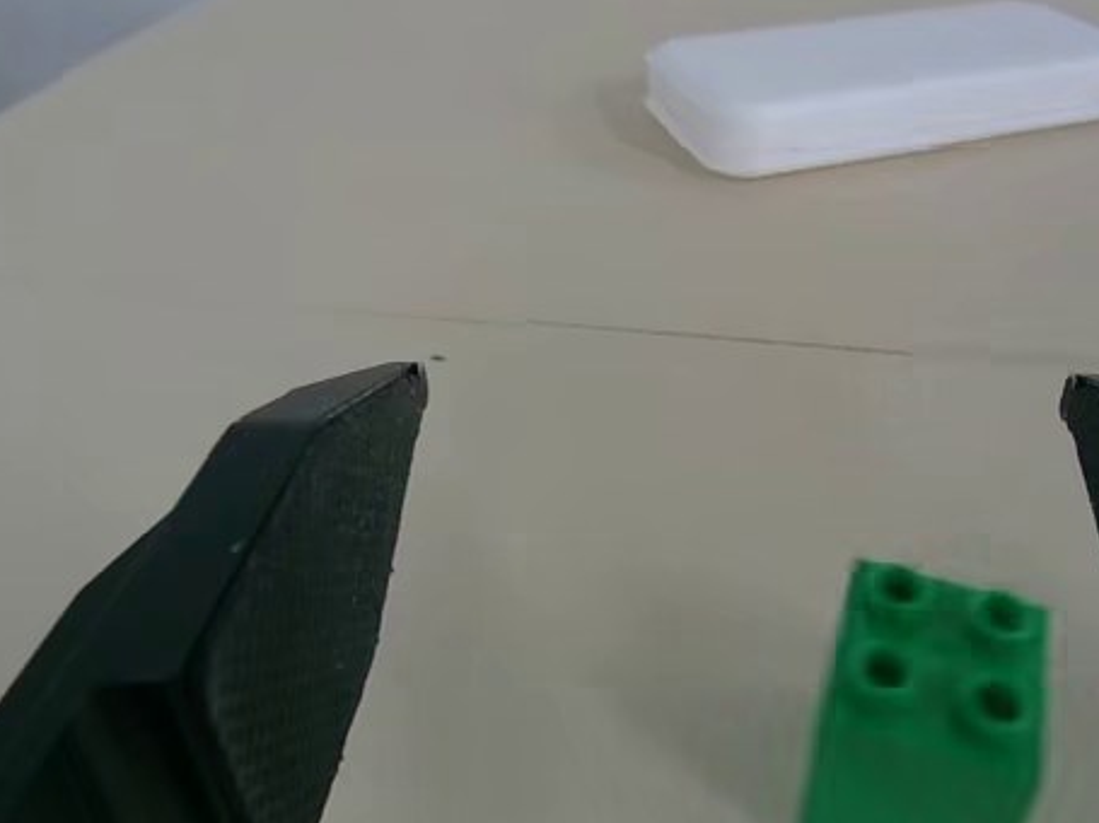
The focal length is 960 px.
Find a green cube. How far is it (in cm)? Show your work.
Location: (923, 766)
Opposite edges: (819, 706), (1042, 759)
Apparent span = sqrt((1042 - 819)^2 + (759 - 706)^2) = 229 px
Physical span: about 3.2 cm
Distance from the camera = focal length * physical span / apparent span = 960 * 3.2 / 229 = 13.4 cm
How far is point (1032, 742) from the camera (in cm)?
13.5
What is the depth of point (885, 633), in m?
0.15
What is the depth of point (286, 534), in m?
0.07
